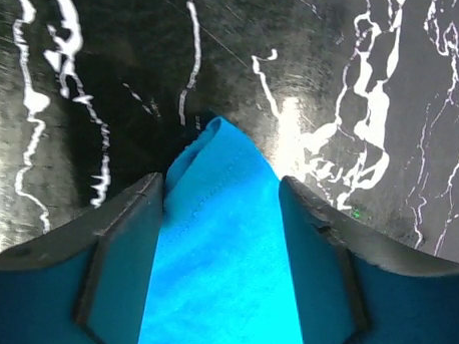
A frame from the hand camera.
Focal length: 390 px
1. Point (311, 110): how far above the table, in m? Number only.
0.000
